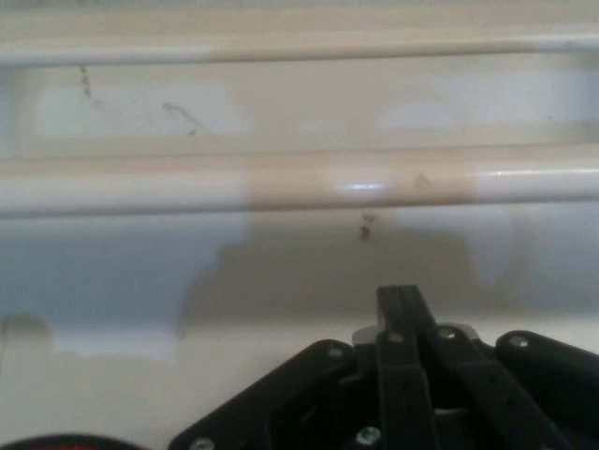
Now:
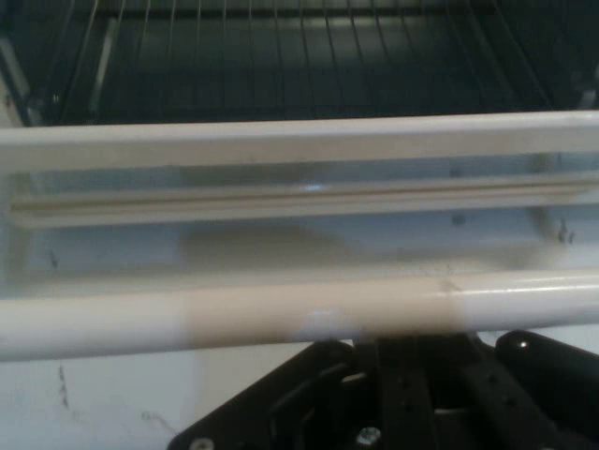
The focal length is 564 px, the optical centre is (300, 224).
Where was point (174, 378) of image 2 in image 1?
[191, 81]
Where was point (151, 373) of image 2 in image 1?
[167, 76]
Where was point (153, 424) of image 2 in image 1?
[171, 121]
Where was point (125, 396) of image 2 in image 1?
[143, 96]
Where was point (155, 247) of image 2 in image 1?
out of view
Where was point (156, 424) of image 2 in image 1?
[174, 121]
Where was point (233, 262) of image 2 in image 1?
out of view
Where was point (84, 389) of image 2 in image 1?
[102, 89]
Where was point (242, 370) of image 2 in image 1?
[260, 76]
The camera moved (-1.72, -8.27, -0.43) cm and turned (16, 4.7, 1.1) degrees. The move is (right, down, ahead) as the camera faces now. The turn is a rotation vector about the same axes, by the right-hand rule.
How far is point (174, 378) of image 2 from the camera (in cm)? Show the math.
Match in image 1: (191, 81)
Lens distortion: small
Corrected for the turn = (191, 81) rotated by (-16, -4.7, -1.1) degrees = (145, 243)
Disparity in y = 243 - 378 = -135 px
Pixels from centre = 243 - 224 = 19 px
Depth = (focal length * move down - pixels from centre * move ahead) / disparity = (564 * (-8.27) - 19 * (-0.43)) / (-135) = (-4664.28 - (-8.17)) / (-135) = -4656.11 / (-135) = 34.5 cm
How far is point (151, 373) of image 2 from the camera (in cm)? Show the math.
Match in image 1: (167, 76)
Lens distortion: small
Corrected for the turn = (167, 76) rotated by (-16, -4.7, -1.1) degrees = (121, 238)
Disparity in y = 238 - 373 = -135 px
Pixels from centre = 238 - 224 = 14 px
Depth = (focal length * move down - pixels from centre * move ahead) / disparity = (564 * (-8.27) - 14 * (-0.43)) / (-135) = (-4664.28 - (-6.02)) / (-135) = -4658.26 / (-135) = 34.5 cm
